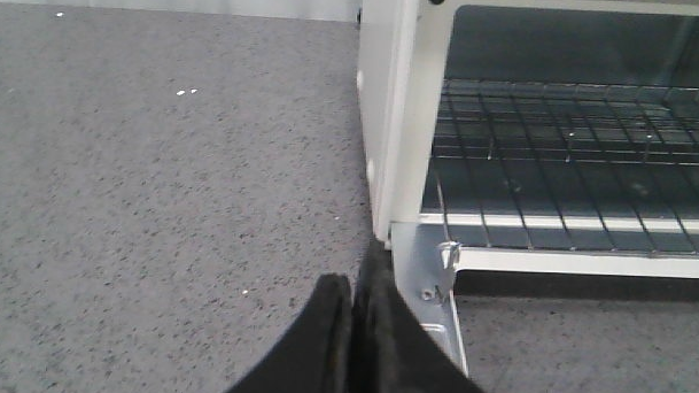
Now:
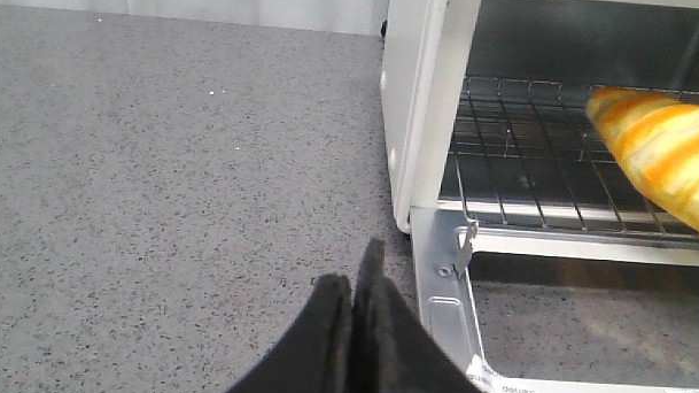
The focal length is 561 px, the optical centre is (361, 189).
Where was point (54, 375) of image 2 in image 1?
out of view
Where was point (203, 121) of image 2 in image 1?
[173, 125]
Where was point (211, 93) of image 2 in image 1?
[180, 93]
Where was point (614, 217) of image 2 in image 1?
[601, 226]
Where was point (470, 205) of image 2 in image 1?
[452, 218]
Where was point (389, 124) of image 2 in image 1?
[368, 129]
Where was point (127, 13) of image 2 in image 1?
[89, 5]
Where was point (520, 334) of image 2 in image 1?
[508, 354]
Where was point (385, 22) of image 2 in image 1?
[360, 10]
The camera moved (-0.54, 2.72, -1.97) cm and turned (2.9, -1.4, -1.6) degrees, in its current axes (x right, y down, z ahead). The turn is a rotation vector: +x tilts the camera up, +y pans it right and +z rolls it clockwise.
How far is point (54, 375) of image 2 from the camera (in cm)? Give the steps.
In image 1: out of view, so can't triangulate
Depth by eye ≈ 29.9 cm
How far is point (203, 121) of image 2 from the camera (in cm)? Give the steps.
In image 1: (173, 125)
Lens distortion: small
Corrected for the turn = (173, 125) rotated by (-2.9, 1.4, 1.6) degrees = (190, 149)
Parallax in y = 149 - 121 = 28 px
Pixels from centre = 149 - 189 = -40 px
Depth = (focal length * move down - pixels from centre * move ahead) / parallax = (561 * 2.72 - (-40) * (-1.97)) / 28 = (1525.92 - 78.8) / 28 = 1447.12 / 28 = 51.7 cm
